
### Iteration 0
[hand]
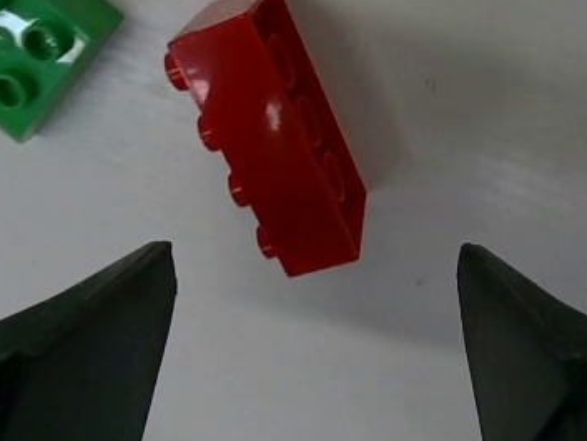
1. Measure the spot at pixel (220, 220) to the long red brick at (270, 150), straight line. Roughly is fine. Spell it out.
two inches
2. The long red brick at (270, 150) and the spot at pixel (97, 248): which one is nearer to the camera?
the long red brick at (270, 150)
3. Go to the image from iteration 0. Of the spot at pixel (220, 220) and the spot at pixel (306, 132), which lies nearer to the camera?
the spot at pixel (306, 132)
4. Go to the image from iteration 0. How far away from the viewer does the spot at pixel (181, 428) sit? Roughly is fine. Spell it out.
ten inches

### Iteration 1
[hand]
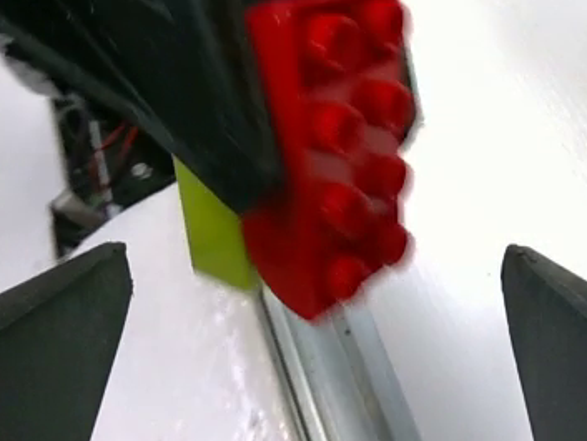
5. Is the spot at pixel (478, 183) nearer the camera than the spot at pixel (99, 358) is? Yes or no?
no
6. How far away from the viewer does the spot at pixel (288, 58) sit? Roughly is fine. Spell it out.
four inches
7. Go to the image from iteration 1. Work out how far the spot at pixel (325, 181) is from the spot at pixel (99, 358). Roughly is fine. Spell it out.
two inches

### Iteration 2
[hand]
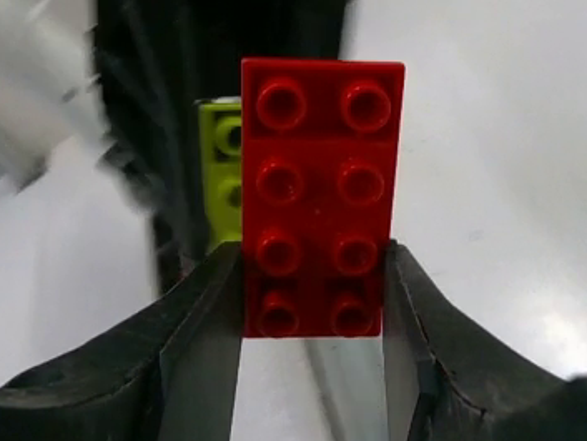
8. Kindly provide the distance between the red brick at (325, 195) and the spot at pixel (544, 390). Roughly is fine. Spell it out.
three inches
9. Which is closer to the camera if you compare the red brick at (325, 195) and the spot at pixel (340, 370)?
the red brick at (325, 195)
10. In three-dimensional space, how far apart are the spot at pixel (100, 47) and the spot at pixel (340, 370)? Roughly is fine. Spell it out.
thirteen inches
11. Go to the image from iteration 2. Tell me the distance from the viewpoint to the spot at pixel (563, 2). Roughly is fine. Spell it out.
twenty-three inches

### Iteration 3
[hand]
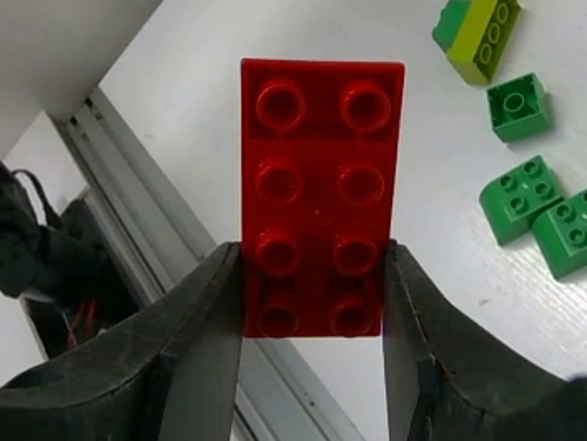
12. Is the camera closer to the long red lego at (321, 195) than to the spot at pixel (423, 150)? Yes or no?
yes
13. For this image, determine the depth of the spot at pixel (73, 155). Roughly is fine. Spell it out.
twenty-nine inches
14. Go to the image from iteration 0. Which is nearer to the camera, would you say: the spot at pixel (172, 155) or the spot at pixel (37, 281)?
the spot at pixel (172, 155)
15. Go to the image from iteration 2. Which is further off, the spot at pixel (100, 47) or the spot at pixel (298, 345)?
the spot at pixel (298, 345)

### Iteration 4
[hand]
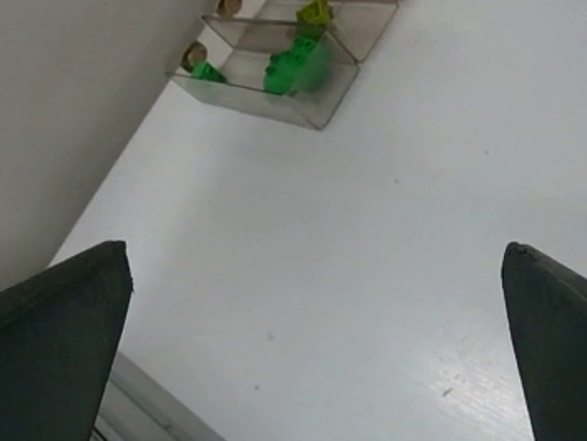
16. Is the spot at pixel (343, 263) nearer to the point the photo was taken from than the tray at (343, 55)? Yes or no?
yes
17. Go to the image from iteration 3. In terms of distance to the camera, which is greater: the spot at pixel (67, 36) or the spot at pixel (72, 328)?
the spot at pixel (67, 36)

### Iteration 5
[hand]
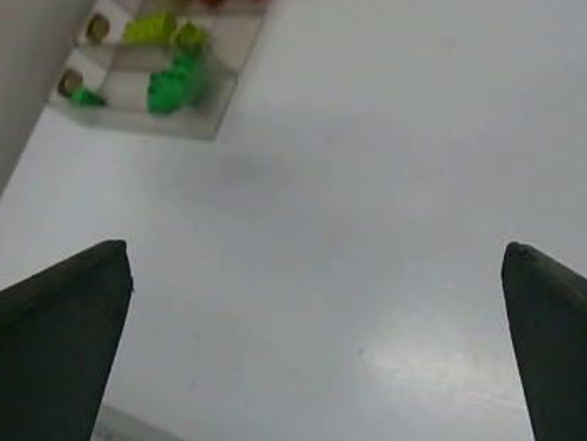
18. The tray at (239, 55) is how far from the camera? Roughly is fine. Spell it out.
twenty-eight inches
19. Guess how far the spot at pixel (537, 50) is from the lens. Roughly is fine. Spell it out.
twenty inches
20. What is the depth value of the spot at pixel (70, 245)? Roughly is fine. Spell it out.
twenty-nine inches
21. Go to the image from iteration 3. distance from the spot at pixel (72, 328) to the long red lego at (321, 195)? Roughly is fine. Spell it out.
twenty inches
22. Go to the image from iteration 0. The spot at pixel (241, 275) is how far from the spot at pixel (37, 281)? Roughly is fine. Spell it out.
three inches
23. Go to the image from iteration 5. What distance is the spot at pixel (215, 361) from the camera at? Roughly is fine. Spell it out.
twenty-two inches
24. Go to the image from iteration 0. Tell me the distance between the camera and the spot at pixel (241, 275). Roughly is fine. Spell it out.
eight inches
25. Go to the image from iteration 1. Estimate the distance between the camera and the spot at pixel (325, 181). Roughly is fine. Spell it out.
five inches
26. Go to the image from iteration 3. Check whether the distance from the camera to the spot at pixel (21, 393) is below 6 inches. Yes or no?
yes
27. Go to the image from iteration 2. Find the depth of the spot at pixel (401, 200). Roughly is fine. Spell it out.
twenty-one inches
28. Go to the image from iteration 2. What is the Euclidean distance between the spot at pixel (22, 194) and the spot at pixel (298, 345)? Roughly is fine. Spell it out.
twenty inches
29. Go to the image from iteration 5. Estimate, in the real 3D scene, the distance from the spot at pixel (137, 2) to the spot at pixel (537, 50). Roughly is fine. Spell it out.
twenty-one inches
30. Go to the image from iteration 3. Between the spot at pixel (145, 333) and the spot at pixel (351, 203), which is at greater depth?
the spot at pixel (351, 203)
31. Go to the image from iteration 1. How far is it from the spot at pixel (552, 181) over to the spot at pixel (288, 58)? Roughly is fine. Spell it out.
twelve inches
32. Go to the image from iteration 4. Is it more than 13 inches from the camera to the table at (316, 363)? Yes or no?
yes
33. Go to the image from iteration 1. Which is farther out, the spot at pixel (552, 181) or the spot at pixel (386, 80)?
the spot at pixel (552, 181)
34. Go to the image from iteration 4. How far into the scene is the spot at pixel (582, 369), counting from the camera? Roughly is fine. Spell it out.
four inches
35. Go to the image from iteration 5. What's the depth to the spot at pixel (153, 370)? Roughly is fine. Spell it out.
twenty-four inches
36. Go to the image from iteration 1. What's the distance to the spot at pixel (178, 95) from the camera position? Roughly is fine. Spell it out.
five inches
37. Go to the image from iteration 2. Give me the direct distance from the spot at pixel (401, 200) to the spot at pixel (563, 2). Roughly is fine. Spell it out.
ten inches
